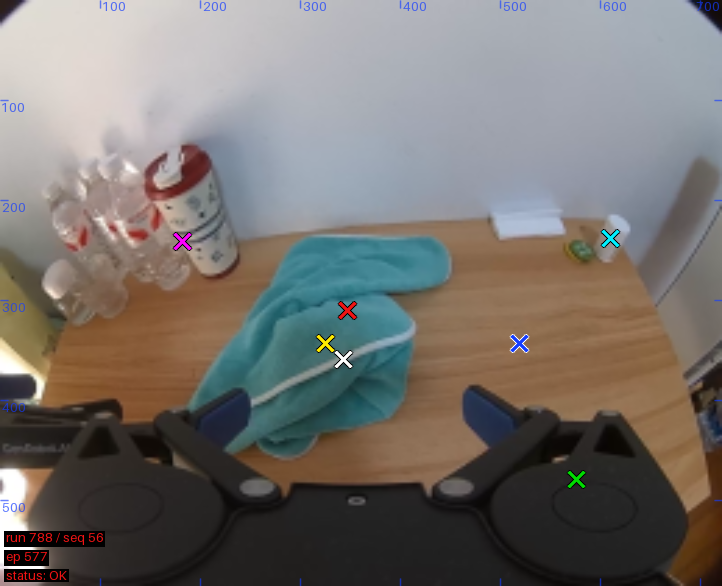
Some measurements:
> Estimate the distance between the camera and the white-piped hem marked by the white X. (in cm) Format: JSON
{"result_cm": 30.8}
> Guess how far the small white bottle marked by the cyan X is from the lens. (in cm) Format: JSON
{"result_cm": 40.3}
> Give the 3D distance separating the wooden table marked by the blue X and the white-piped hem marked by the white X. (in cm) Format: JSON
{"result_cm": 22.4}
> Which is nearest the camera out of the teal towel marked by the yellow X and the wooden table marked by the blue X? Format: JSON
{"result": "teal towel"}
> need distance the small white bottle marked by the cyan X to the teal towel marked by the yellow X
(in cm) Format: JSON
{"result_cm": 45.9}
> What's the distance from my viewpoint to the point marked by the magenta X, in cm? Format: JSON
{"result_cm": 41.2}
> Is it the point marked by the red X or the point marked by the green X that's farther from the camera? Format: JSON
{"result": "point marked by the red X"}
